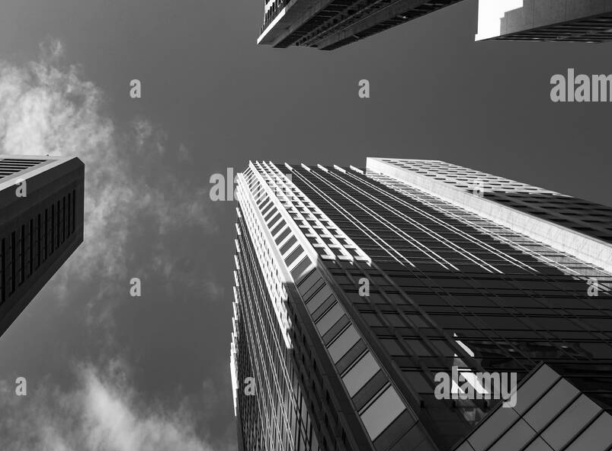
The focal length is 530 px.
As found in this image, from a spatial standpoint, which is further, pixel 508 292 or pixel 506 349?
pixel 508 292

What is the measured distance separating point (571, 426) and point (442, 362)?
11.3 metres

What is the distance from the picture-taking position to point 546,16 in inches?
2002

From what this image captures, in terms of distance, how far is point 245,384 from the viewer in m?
73.9

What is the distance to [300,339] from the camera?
34605 mm

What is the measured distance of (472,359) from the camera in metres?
25.6

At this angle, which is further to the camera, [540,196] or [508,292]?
[540,196]

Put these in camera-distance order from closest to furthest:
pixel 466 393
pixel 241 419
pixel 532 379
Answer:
pixel 532 379 < pixel 466 393 < pixel 241 419

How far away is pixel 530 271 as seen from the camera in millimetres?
39296

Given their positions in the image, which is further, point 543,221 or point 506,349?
point 543,221

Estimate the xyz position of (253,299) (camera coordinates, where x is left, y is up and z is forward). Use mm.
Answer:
(6570, -9080, 64184)

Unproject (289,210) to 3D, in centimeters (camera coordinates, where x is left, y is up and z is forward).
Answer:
(178, 157, 5471)

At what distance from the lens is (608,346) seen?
28155 mm

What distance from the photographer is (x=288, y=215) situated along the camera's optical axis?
171ft

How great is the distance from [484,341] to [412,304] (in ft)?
17.4

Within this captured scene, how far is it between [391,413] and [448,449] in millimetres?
3338

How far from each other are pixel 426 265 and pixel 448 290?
4687 mm

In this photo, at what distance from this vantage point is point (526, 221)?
5097 cm

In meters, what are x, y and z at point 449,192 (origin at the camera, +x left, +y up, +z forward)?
(-17.29, 4.01, 66.60)

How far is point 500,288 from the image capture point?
35.3 metres

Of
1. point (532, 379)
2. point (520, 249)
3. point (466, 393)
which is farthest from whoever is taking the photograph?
point (520, 249)

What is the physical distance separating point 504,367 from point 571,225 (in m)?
28.3

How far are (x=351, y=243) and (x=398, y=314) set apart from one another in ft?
46.2
